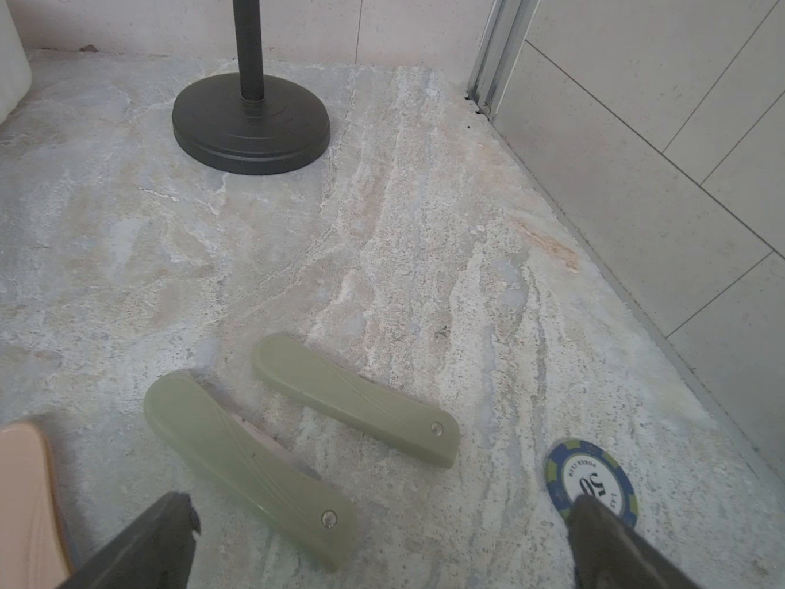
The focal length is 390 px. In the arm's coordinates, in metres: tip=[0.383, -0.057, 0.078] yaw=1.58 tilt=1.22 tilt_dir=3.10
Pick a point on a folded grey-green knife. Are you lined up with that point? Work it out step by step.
Folded grey-green knife: at (251, 462)
Going straight down, the gripper lands at: (354, 565)
Gap right in the picture ≈ -0.043 m
Gap up in the picture ≈ 0.028 m
Picture right, in the arm's axes = (cos(yaw), sin(yaw)) = (cos(1.58), sin(1.58)) = (-0.009, 1.000)
Picture up, in the arm's axes = (-sin(yaw), cos(yaw)) = (-1.000, -0.009)
Move = gap right × picture right + gap up × picture up = -0.043 × (-0.009, 1.000) + 0.028 × (-1.000, -0.009) = (-0.028, -0.043) m
Target = tip + move = (0.383, -0.057) + (-0.028, -0.043) = (0.355, -0.100) m
Distance to move = √((-0.028)² + (-0.043)²) = 0.051 m
Lined up (within 0.02 m)? 0.051 ≥ 0.02, so no
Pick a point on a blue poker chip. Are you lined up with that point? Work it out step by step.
Blue poker chip: at (589, 480)
Going straight down, the gripper lands at: (354, 565)
Gap right in the picture ≈ 0.107 m
Gap up in the picture ≈ 0.034 m
Picture right, in the arm's axes = (cos(yaw), sin(yaw)) = (cos(1.58), sin(1.58)) = (-0.009, 1.000)
Picture up, in the arm's axes = (-sin(yaw), cos(yaw)) = (-1.000, -0.009)
Move = gap right × picture right + gap up × picture up = 0.107 × (-0.009, 1.000) + 0.034 × (-1.000, -0.009) = (-0.035, 0.107) m
Target = tip + move = (0.383, -0.057) + (-0.035, 0.107) = (0.348, 0.050) m
Distance to move = √((-0.035)² + 0.107²) = 0.113 m
Lined up (within 0.02 m)? 0.113 ≥ 0.02, so no
